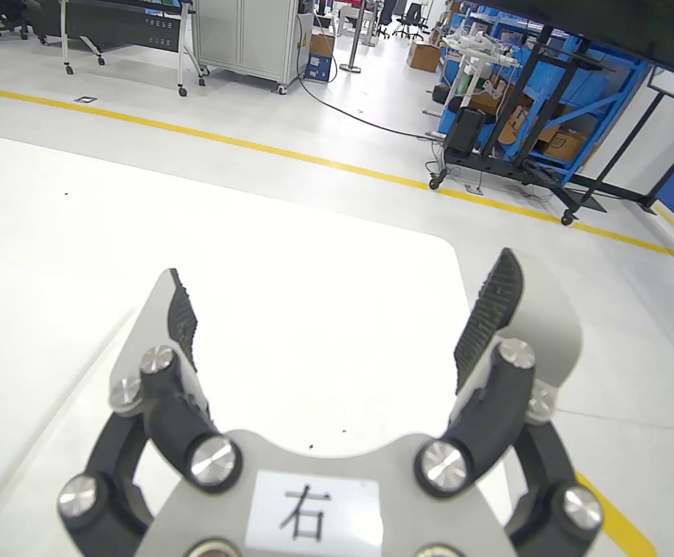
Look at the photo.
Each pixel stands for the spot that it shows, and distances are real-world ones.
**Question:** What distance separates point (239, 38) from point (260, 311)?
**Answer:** approximately 3.25 m

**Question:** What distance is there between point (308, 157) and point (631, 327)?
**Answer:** approximately 2.04 m

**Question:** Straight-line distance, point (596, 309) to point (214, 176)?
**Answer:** approximately 2.16 m

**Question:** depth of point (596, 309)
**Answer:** approximately 1.57 m

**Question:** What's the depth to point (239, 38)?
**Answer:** approximately 2.57 m

